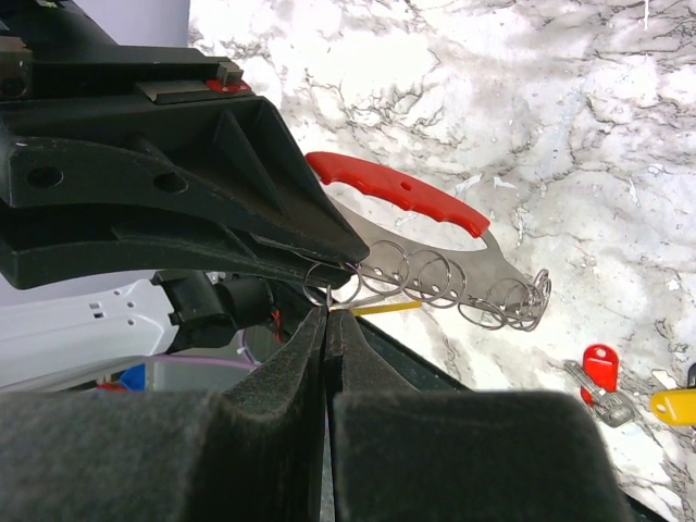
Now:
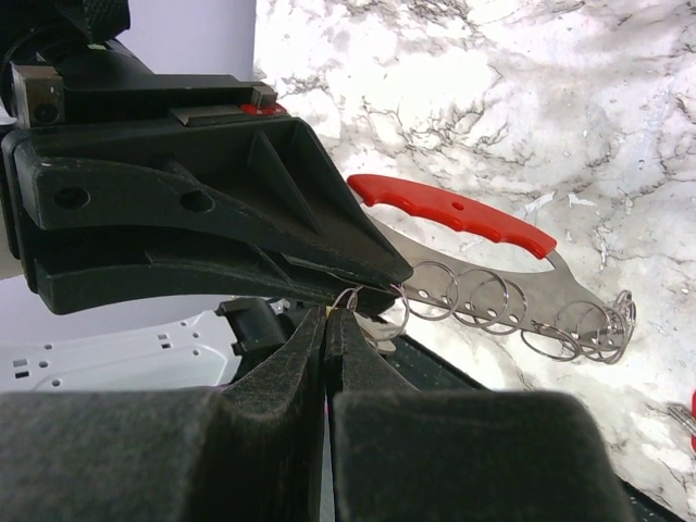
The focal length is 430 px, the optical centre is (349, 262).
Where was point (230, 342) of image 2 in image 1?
[166, 311]
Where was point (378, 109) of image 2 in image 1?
[321, 83]
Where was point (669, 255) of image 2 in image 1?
[572, 234]
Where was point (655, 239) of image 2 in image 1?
[562, 220]
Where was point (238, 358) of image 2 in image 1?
[175, 328]
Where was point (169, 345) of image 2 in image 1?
[101, 314]
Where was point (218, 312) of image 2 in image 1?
[153, 281]
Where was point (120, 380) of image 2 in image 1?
[48, 349]
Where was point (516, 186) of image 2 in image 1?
[448, 167]
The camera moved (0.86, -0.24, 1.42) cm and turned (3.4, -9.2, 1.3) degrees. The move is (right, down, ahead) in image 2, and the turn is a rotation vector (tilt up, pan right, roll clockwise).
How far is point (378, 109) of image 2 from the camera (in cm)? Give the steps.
In image 1: (321, 83)
Lens distortion: small
With the camera's turn undone = (321, 83) rotated by (-3.4, 9.2, -1.3) degrees = (386, 112)
Parallax in x = 386 - 378 = 8 px, too small to triangulate
Depth by eye ≈ 42.6 cm
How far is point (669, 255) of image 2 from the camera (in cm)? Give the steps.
In image 1: (572, 234)
Lens distortion: small
With the camera's turn undone = (572, 234) rotated by (-3.4, 9.2, -1.3) degrees = (667, 252)
Parallax in y = 252 - 255 = -3 px, too small to triangulate
Depth by eye ≈ 25.6 cm
